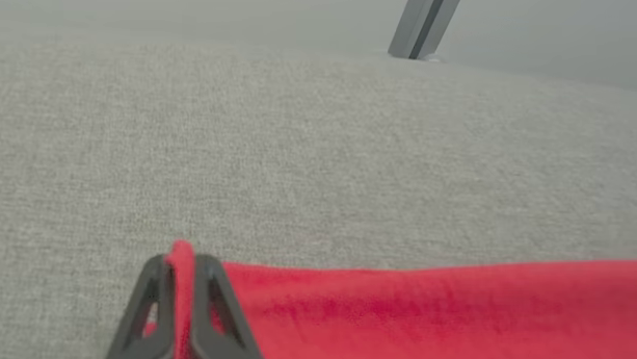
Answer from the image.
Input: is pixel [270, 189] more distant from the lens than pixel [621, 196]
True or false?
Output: False
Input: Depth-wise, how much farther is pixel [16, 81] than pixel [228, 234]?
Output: 1.8 inches
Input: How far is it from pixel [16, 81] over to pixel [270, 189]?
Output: 5.1 inches
